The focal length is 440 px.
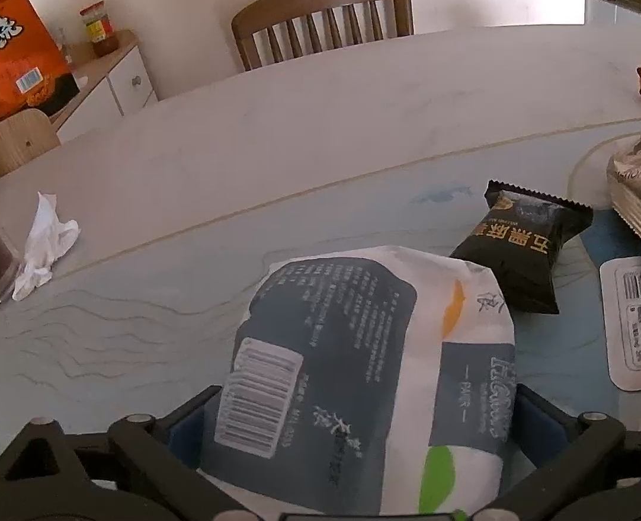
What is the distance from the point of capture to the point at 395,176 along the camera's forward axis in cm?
24.2

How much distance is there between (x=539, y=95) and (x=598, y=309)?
0.696ft

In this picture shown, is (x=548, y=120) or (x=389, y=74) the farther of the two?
(x=389, y=74)

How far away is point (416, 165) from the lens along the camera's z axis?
0.247m

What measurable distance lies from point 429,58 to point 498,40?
0.091 m

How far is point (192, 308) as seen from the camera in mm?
197

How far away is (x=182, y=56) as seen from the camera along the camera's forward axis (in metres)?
1.059

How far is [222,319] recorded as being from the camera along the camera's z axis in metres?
0.189

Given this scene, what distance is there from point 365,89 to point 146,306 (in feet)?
0.830

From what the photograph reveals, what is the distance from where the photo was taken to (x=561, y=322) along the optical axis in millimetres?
147

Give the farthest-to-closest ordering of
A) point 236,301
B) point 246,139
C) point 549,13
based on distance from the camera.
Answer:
point 549,13 → point 246,139 → point 236,301

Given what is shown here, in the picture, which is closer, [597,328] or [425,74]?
[597,328]

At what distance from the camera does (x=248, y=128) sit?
0.342 metres

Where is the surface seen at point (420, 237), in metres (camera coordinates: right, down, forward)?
(0.046, -0.011, 0.200)

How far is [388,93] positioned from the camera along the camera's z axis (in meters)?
0.335

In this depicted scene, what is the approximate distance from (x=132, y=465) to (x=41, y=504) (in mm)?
22

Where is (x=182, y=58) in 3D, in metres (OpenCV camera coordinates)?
(-0.381, -0.540, 1.063)

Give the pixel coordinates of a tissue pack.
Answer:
(365,364)
